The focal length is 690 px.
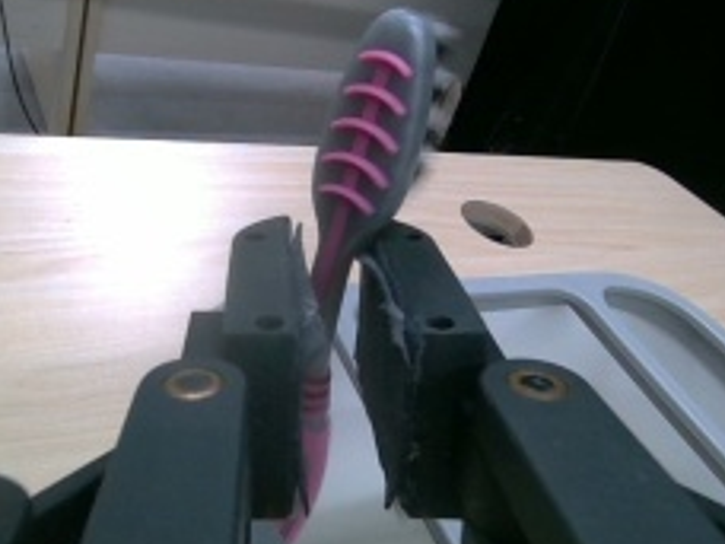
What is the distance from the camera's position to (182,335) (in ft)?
0.934

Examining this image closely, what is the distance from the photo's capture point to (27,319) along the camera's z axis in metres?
0.261

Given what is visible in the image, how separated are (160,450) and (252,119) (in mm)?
1825

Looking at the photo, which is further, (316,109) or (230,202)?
(316,109)

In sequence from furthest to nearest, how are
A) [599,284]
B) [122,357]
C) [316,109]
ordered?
1. [316,109]
2. [122,357]
3. [599,284]

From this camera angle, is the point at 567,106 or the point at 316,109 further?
the point at 316,109

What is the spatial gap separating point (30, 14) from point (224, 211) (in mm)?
1137

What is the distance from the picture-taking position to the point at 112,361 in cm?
26.1

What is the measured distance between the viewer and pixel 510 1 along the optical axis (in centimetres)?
140.0

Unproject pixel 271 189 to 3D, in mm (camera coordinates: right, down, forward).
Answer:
(-53, -48, 395)

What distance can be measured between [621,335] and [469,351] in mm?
119

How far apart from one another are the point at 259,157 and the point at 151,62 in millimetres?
1232

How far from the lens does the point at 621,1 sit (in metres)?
1.375

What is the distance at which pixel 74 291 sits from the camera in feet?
0.921

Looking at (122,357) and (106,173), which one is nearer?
(122,357)

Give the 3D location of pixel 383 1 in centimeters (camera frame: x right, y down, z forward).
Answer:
(4.6, -64.5, 163.6)

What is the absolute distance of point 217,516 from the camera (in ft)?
0.176

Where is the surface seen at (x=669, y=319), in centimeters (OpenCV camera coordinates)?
(8.4, 1.3, 20.8)

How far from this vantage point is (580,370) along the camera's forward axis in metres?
0.200

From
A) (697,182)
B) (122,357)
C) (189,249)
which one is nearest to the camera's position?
(122,357)

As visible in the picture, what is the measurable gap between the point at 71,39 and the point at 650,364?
4.571ft

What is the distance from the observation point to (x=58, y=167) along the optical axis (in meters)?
0.343

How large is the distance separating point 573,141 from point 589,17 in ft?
0.881
